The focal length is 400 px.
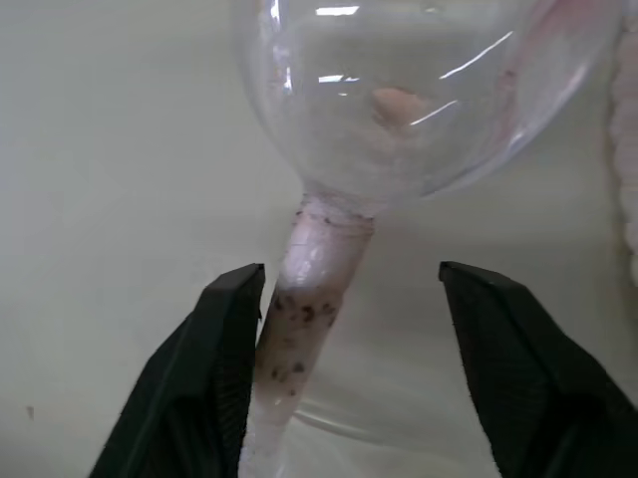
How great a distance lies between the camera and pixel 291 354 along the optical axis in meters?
0.096

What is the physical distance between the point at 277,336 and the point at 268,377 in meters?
0.012

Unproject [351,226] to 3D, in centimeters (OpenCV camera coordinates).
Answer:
(0.8, -0.3, 8.8)

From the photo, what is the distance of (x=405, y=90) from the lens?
101mm

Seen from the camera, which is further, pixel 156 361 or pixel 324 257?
pixel 324 257

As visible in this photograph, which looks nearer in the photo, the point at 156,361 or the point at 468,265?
the point at 156,361

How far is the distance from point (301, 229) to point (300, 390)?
43 millimetres

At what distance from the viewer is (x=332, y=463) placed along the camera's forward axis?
111 millimetres

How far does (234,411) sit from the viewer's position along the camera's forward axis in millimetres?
72

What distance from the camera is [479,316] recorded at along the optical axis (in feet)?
0.263

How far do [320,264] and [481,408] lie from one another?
44mm

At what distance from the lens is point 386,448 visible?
0.349 ft

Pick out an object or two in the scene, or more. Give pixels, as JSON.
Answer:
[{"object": "wine glass", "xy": [419, 90]}]

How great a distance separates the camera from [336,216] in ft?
0.289

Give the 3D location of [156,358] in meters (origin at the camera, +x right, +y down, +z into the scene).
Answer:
(-0.028, 0.021, 0.067)

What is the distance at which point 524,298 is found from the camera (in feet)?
0.250

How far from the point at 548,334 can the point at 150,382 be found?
6.8cm
